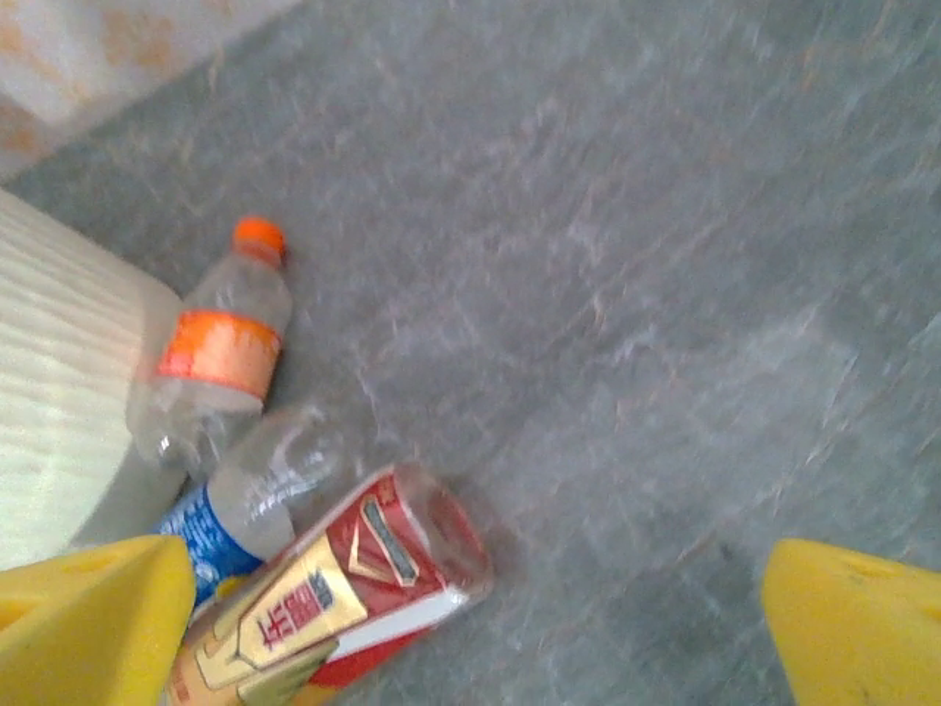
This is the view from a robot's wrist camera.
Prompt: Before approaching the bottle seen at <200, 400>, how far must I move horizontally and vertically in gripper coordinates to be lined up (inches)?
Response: left 6 inches, down 3 inches

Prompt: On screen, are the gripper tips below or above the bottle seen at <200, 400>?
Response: below

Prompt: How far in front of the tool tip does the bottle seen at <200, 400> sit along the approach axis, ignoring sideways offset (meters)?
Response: about 0.19 meters

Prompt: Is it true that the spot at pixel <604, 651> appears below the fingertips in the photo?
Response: yes

